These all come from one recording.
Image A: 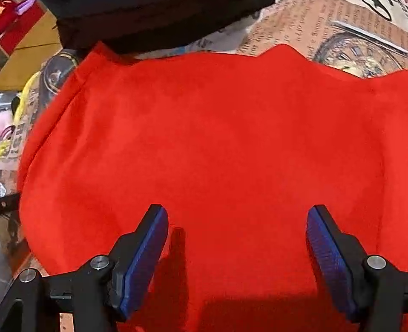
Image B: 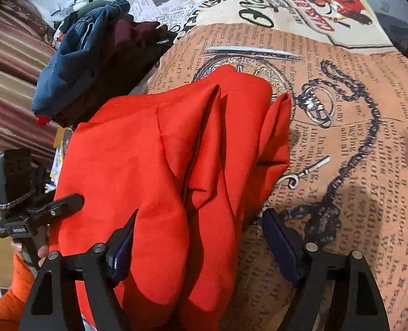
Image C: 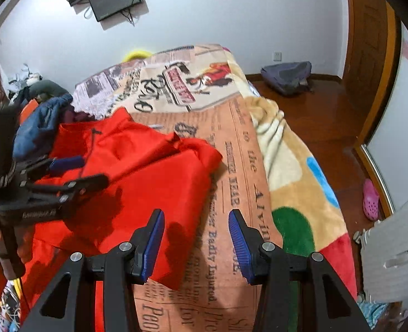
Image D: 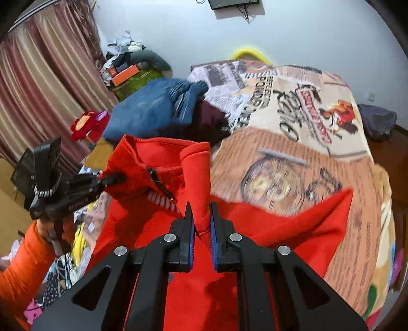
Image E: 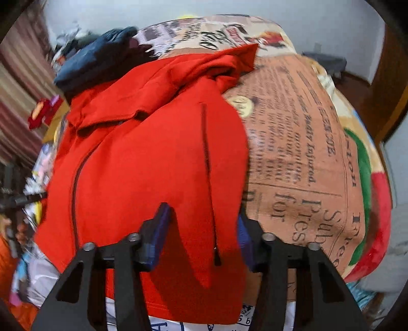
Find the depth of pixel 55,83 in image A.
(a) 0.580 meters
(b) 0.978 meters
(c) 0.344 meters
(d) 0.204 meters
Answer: (c) 0.344 meters
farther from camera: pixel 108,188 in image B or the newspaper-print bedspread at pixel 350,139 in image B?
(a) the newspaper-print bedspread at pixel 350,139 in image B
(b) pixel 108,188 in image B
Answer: (b) pixel 108,188 in image B
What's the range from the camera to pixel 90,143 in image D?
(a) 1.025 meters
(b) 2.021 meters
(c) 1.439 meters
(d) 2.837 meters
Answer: (a) 1.025 meters
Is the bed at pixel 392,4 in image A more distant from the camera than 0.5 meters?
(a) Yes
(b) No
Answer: (b) No
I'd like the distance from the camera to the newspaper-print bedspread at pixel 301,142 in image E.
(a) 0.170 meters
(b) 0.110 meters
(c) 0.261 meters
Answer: (b) 0.110 meters
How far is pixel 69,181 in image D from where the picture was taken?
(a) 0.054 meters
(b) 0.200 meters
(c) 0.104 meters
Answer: (b) 0.200 meters
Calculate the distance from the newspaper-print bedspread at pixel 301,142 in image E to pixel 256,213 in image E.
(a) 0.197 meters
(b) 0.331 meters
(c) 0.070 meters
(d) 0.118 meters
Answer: (c) 0.070 meters
